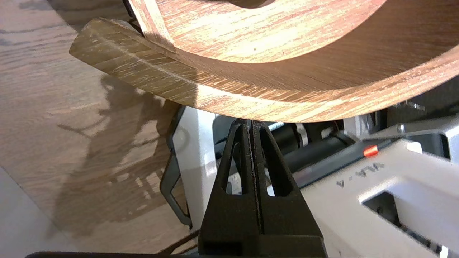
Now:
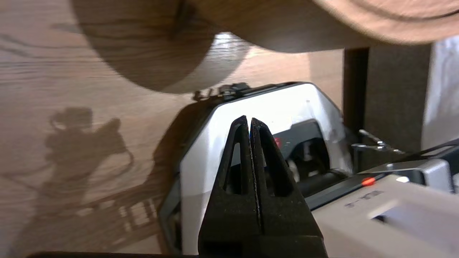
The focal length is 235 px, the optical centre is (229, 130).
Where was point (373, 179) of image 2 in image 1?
[376, 148]
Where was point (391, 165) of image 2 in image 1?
[404, 127]
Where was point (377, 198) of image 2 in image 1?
[376, 175]
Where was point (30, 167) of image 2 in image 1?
[45, 152]
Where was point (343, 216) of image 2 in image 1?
[329, 200]
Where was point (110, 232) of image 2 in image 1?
[132, 201]
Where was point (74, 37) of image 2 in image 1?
[47, 14]
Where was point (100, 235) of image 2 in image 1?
[124, 204]
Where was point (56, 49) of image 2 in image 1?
[32, 31]
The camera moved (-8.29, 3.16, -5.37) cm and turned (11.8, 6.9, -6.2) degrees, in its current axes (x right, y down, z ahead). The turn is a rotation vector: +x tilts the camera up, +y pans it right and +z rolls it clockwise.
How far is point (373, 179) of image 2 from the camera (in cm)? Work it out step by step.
In image 1: (376, 148)
Lens distortion: small
With the camera's turn undone = (376, 148) rotated by (-11.8, -6.9, 6.2) degrees = (339, 210)
Shift in x = 339 − 373 = -34 px
Pixels from centre = 339 − 229 = 110 px
Depth = (focal length × move right − pixels from centre × move ahead) / shift = (235 × (-8.29) − 110 × (-5.37)) / (-34) = (-1948.15 − (-590.7)) / (-34) = -1357.45 / (-34) = 39.9 cm
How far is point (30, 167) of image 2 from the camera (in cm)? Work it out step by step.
In image 1: (45, 152)
Lens distortion: small
With the camera's turn undone = (45, 152) rotated by (-11.8, -6.9, 6.2) degrees = (-18, 183)
Shift in x = -18 − 30 = -48 px
Pixels from centre = -18 − 229 = -247 px
Depth = (focal length × move right − pixels from centre × move ahead) / shift = (235 × (-8.29) − (-247) × (-5.37)) / (-48) = (-1948.15 − 1326.39) / (-48) = -3274.54 / (-48) = 68.2 cm
